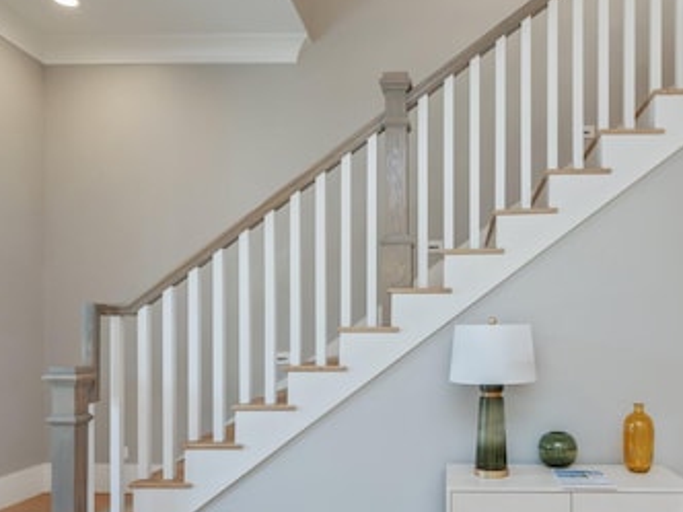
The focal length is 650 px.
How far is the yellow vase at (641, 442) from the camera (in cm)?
285.5
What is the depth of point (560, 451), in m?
2.932
